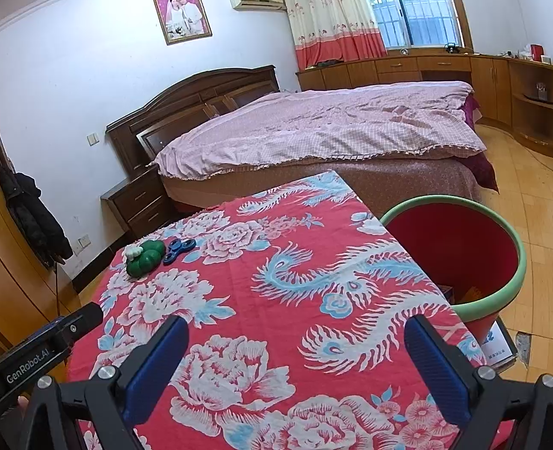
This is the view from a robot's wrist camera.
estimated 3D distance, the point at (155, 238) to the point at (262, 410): 19.1 in
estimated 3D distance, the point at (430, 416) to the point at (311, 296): 7.1 in
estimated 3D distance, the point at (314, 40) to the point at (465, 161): 128.5 in
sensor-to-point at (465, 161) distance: 24.5 in
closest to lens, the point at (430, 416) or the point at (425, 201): The point at (430, 416)
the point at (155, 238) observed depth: 22.4 in
